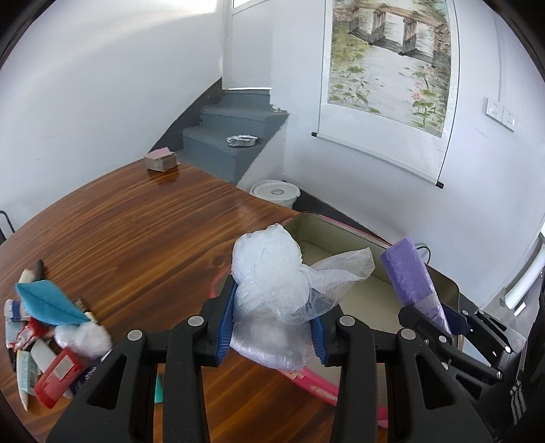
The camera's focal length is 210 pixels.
Operator: Please report the distance between the lens and pixel (182, 261). Answer in centimetres. A rough figure will do.
Robot: 28 cm
Operator: Need depth of pixel (229, 102) from the camera. Answer in centimetres. A rough figure will do.
Robot: 174 cm
Operator: For this image, determine the depth of pixel (317, 110). Answer in centimetres. A rough figure will do.
Robot: 108 cm
Operator: how far apart pixel (229, 102) and pixel (317, 110)
Answer in centimetres. A rough figure will do.
Robot: 107 cm
Operator: What depth would a depth sensor at the camera report for pixel (249, 332), in centimetres? A rough figure will do.
Robot: 9 cm
